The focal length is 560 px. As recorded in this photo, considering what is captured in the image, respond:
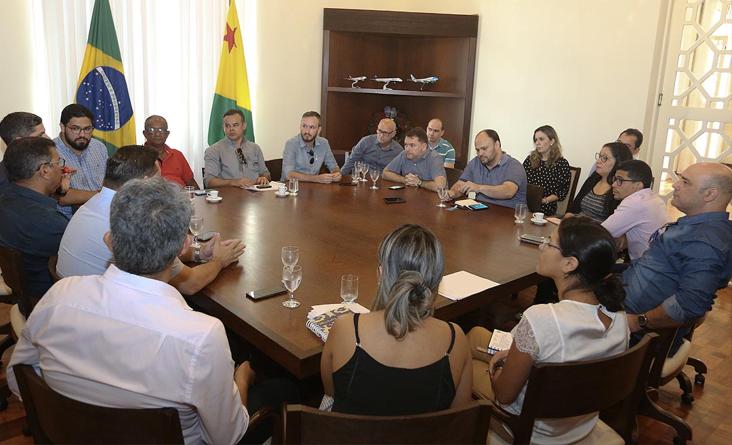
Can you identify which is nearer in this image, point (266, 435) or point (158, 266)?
point (158, 266)

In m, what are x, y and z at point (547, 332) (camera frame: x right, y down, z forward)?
(0.58, 0.35, 1.78)

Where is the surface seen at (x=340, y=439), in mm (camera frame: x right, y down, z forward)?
(-61, 520, 1336)

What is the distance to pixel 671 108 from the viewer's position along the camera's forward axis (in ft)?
17.5

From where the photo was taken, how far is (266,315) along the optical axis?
211cm

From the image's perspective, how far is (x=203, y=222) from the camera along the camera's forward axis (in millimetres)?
3119

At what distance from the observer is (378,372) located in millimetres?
1573

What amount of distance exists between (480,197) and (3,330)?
3.34 metres

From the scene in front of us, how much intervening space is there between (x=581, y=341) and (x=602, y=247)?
13.6 inches

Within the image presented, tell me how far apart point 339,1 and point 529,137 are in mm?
2812

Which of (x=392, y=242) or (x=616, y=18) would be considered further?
(x=616, y=18)

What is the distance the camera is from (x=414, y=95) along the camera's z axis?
6.88m

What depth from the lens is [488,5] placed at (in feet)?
21.0

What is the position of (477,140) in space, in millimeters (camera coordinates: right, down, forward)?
(898, -663, 4496)

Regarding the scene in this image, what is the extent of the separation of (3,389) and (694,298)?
3.21m

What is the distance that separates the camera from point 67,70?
5.06 m

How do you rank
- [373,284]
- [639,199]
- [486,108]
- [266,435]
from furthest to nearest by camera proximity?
1. [486,108]
2. [639,199]
3. [373,284]
4. [266,435]

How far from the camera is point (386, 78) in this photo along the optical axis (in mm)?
7125

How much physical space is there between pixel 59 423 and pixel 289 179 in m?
3.39

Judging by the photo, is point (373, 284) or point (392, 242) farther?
point (373, 284)

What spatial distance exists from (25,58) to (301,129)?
2429 millimetres

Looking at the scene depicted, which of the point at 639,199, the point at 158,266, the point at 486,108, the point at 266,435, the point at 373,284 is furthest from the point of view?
the point at 486,108

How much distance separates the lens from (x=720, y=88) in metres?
5.04
